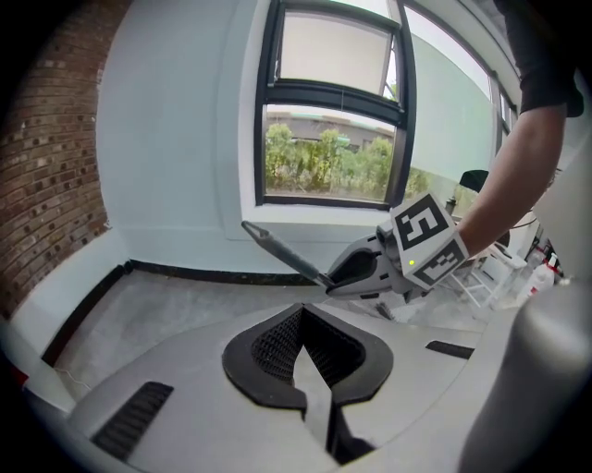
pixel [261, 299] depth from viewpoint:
67.0 centimeters
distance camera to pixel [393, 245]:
15.6 centimeters
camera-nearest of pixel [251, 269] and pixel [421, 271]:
pixel [421, 271]
